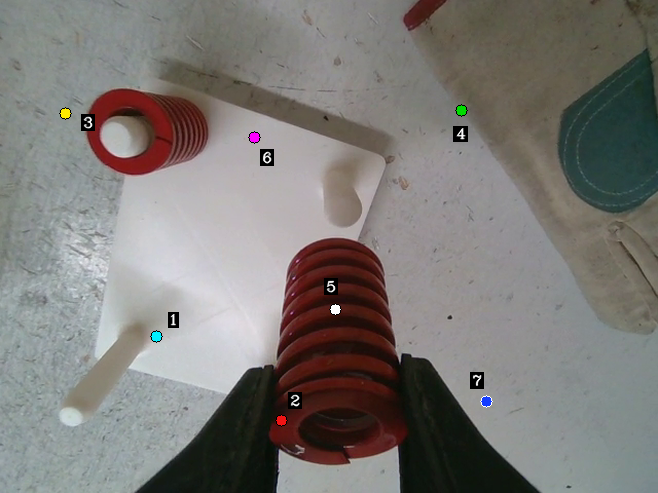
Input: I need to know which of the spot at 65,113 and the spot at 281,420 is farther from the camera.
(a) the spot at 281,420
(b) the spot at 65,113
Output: (b) the spot at 65,113
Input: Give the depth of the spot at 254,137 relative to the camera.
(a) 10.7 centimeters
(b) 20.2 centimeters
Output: (b) 20.2 centimeters
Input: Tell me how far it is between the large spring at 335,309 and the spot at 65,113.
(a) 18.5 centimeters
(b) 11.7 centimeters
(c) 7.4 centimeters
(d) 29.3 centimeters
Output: (a) 18.5 centimeters
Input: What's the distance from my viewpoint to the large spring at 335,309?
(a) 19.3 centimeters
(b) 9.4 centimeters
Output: (b) 9.4 centimeters
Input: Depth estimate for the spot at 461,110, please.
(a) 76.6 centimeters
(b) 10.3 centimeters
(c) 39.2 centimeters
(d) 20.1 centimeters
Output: (d) 20.1 centimeters
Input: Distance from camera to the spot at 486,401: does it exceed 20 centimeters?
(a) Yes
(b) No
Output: (a) Yes
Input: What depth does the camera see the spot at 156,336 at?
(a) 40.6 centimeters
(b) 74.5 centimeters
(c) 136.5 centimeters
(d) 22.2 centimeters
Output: (d) 22.2 centimeters
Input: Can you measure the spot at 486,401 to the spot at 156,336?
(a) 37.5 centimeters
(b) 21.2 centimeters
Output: (b) 21.2 centimeters
